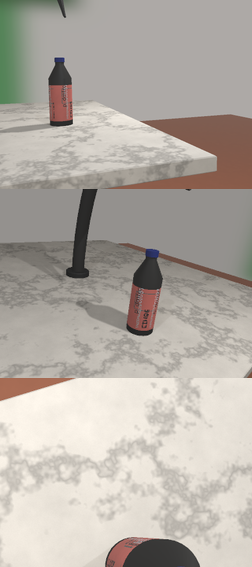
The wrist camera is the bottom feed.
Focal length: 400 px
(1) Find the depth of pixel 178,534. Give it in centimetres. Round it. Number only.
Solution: 50
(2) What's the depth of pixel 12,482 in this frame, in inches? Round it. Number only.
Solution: 19
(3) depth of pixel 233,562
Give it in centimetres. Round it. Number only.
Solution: 50
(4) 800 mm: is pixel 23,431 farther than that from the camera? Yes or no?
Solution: No
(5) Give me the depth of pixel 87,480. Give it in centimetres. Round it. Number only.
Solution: 49
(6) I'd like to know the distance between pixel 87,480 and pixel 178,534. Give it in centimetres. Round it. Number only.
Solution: 13
